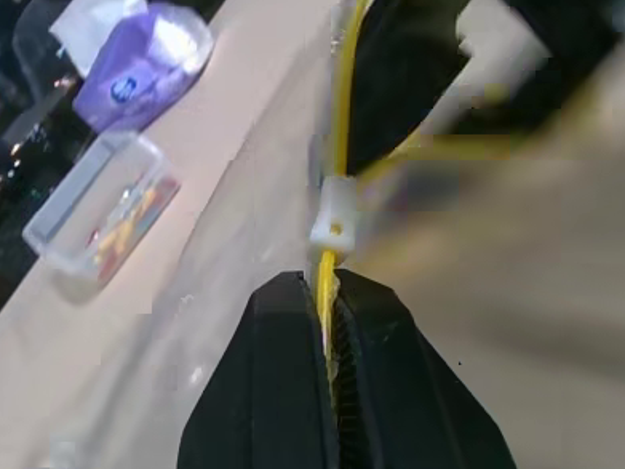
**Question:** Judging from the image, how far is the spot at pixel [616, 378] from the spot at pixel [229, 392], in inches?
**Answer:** 3.9

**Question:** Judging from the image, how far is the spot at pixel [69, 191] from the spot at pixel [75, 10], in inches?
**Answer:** 7.3

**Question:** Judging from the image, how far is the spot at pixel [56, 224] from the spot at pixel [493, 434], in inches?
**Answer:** 18.4

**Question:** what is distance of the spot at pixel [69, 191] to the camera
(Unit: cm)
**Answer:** 49.1

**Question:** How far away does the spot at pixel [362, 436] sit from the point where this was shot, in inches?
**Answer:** 2.6

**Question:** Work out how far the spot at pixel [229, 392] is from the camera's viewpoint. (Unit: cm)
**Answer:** 7.0

